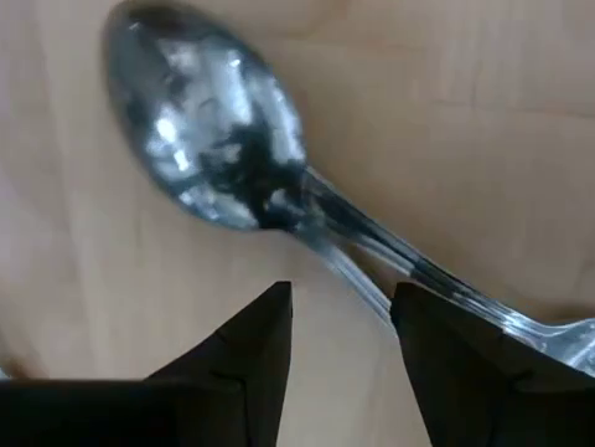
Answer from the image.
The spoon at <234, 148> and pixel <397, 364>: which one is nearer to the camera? Looks like the spoon at <234, 148>.
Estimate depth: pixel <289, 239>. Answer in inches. 4.1in from the camera.
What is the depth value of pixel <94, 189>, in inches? Roughly 4.3in from the viewpoint.
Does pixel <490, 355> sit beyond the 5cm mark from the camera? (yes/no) yes
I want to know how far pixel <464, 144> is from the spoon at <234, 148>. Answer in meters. About 0.053m, straight-line.
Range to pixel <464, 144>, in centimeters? Approximately 9.0cm.
